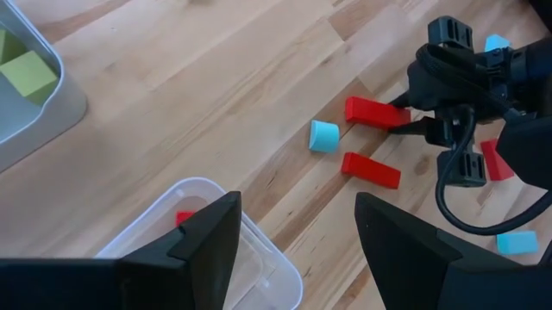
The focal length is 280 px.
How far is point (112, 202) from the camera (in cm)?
26.1
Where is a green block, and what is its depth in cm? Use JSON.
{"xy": [31, 77], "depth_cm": 22.8}
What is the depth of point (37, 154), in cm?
24.8
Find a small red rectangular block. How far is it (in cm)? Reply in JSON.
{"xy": [501, 172], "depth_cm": 40.9}
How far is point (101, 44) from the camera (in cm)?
27.5
